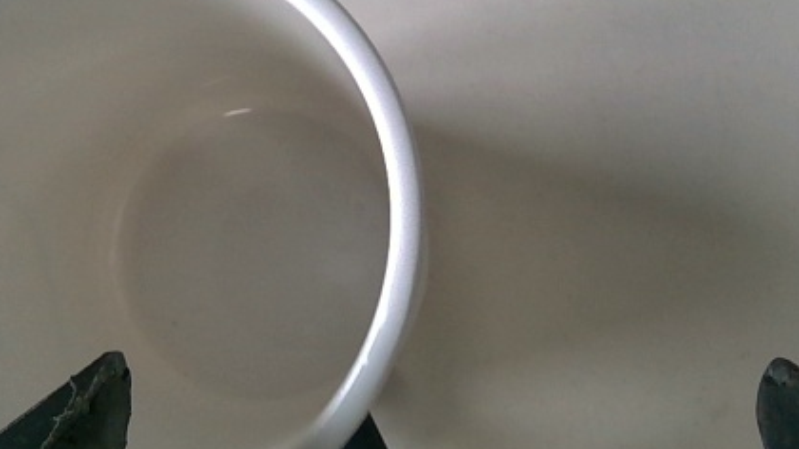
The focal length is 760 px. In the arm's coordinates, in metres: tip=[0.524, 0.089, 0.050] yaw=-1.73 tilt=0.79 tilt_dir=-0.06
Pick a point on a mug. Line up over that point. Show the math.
Mug: at (212, 115)
Going straight down, the gripper lands at: (448, 393)
Gap right in the picture ~ -0.061 m
Gap up in the picture ~ 0.069 m
Picture right, in the arm's axes = (cos(yaw), sin(yaw)) = (cos(-1.73), sin(-1.73)) = (-0.159, -0.987)
Picture up, in the arm's axes = (-sin(yaw), cos(yaw)) = (0.987, -0.159)
Move = gap right * picture right + gap up * picture up = -0.061 * (-0.159, -0.987) + 0.069 * (0.987, -0.159) = (0.078, 0.049) m
New position = tip + move = (0.524, 0.089) + (0.078, 0.049) = (0.602, 0.138) m
Distance to move = sqrt(0.078**2 + 0.049**2) = 0.092 m
Lined up before moving (within 0.02 m)? 0.092 >= 0.02, so no
